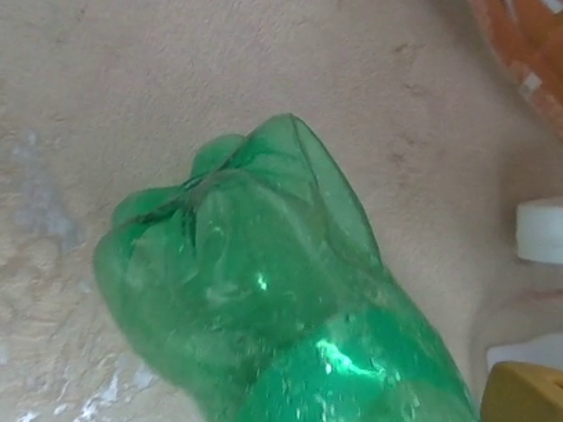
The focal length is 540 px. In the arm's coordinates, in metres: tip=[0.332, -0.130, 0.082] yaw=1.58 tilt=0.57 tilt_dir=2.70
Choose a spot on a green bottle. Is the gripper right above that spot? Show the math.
Green bottle: at (244, 280)
Where the gripper would land: (208, 370)
Error right in the picture ≈ 0.006 m
Error up in the picture ≈ 0.019 m
Picture right, in the arm's axes = (cos(yaw), sin(yaw)) = (cos(1.58), sin(1.58)) = (-0.009, 1.000)
Picture up, in the arm's axes = (-sin(yaw), cos(yaw)) = (-1.000, -0.009)
Move = error right * picture right + error up * picture up = 0.006 * (-0.009, 1.000) + 0.019 * (-1.000, -0.009) = (-0.019, 0.006) m
Goal = tip + move = (0.332, -0.130) + (-0.019, 0.006) = (0.313, -0.124) m
Distance to move = sqrt((-0.019)^2 + 0.006^2) = 0.01992 m
Lined up (within 0.02 m)? 0.01992 < 0.02, so yes
